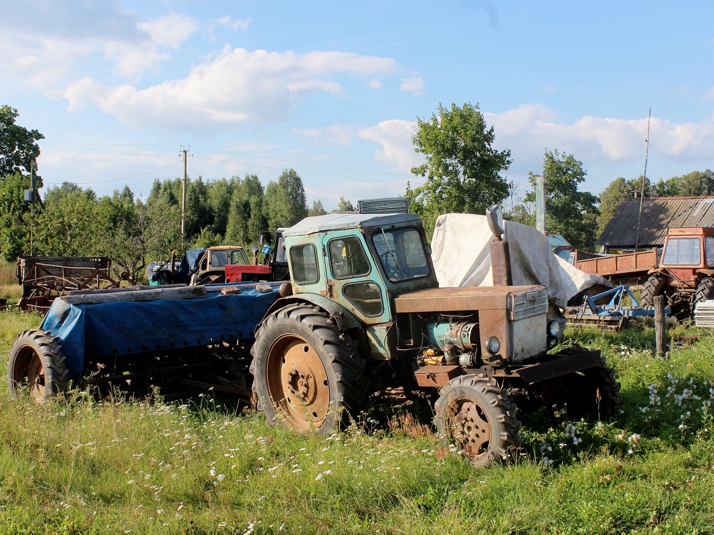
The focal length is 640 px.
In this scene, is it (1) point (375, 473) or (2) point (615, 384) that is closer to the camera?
(1) point (375, 473)

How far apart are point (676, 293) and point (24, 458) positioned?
13.7 metres

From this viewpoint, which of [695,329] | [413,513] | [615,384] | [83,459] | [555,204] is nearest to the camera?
[413,513]

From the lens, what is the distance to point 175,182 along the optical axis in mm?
60851

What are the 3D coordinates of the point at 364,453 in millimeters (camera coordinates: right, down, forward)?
(60, 1515, 5208)

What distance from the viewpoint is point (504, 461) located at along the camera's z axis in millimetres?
4961

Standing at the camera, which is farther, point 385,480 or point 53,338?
point 53,338

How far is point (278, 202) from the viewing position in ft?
172

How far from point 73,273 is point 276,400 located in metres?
12.4

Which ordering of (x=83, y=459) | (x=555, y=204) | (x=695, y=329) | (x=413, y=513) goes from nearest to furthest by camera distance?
(x=413, y=513)
(x=83, y=459)
(x=695, y=329)
(x=555, y=204)

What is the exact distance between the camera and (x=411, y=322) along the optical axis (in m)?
6.12

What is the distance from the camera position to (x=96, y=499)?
4589 millimetres

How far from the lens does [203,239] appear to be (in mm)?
43273

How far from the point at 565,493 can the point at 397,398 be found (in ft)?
7.23

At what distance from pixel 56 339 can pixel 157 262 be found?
2029cm

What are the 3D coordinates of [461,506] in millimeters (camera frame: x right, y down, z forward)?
(711, 1630, 4353)

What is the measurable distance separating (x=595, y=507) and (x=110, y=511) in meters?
3.31

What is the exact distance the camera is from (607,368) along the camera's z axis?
20.0 ft

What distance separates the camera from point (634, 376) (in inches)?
306

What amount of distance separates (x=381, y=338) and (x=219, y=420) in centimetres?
187

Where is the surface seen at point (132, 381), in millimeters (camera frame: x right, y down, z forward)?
(-2752, 1400, 7813)

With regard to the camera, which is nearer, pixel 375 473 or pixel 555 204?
pixel 375 473

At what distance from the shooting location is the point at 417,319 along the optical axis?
6149 millimetres
